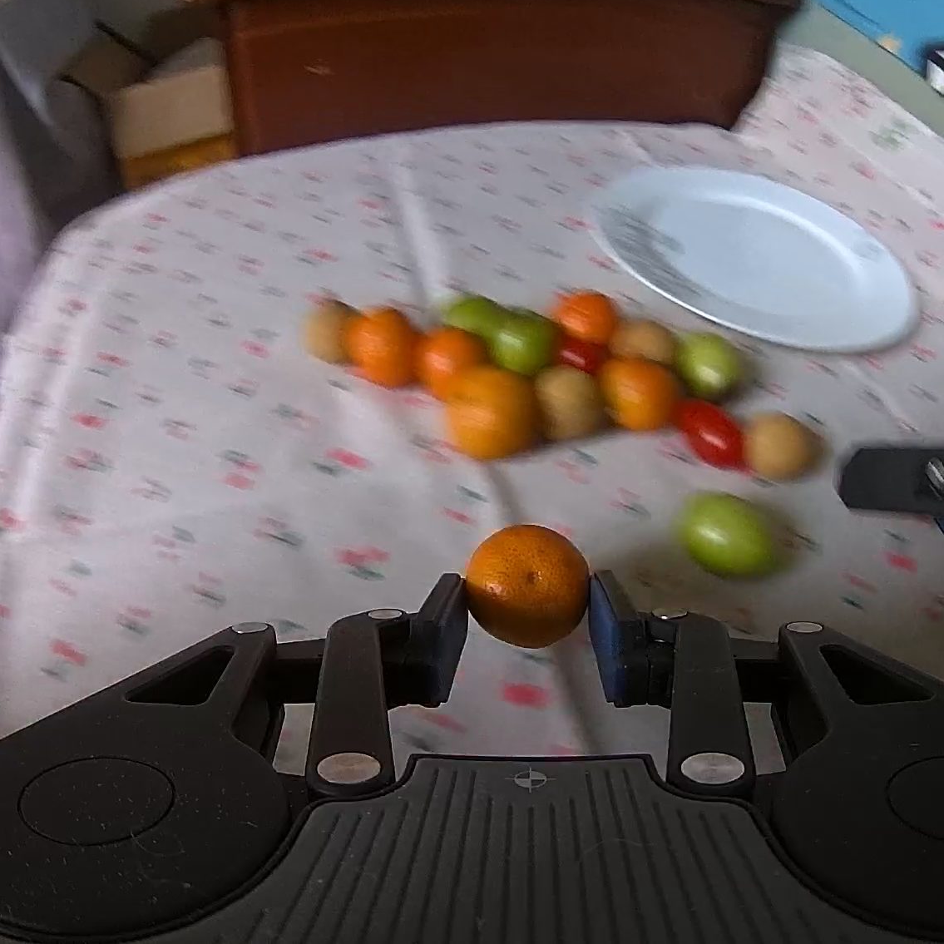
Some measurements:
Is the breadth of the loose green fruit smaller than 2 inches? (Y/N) Y
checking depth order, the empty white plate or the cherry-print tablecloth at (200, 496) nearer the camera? cherry-print tablecloth
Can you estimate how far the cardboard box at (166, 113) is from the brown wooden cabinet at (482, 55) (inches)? 12.1
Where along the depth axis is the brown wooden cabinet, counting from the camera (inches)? 16.0
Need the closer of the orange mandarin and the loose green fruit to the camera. orange mandarin
